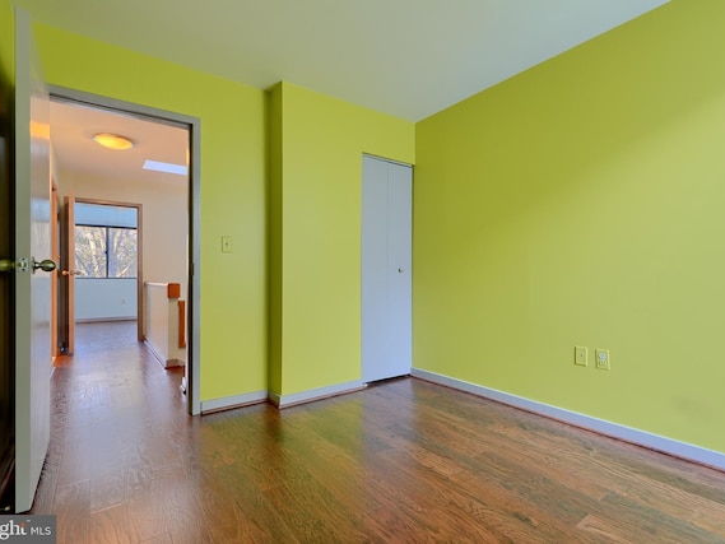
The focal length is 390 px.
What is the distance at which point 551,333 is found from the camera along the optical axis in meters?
2.52

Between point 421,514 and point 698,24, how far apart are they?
2671mm

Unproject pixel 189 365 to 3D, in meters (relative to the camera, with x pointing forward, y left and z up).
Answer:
(2.69, 1.18, -0.64)

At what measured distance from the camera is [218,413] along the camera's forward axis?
8.80ft

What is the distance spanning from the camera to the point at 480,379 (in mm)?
2970

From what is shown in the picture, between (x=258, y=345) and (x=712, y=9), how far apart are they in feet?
10.8

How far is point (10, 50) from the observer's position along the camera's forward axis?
1979 mm

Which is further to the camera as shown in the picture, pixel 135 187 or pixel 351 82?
pixel 135 187

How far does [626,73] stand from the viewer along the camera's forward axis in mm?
2151

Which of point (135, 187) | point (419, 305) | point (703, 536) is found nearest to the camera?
point (703, 536)

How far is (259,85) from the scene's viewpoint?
2.91 metres

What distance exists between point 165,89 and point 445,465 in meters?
2.83

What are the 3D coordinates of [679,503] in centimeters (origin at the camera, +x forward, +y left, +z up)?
(157, -133, -97)

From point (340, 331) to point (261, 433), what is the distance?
104 cm

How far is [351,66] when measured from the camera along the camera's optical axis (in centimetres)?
263

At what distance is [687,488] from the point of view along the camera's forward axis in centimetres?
167

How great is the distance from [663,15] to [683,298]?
151cm

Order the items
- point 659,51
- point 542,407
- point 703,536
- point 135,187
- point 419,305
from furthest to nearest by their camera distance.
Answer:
point 135,187
point 419,305
point 542,407
point 659,51
point 703,536

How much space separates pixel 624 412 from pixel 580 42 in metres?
2.23

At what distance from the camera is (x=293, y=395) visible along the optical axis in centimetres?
287

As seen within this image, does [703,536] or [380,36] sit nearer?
[703,536]

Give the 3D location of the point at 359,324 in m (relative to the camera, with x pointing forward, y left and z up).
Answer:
(3.26, 0.02, -0.44)

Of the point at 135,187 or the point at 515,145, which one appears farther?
the point at 135,187
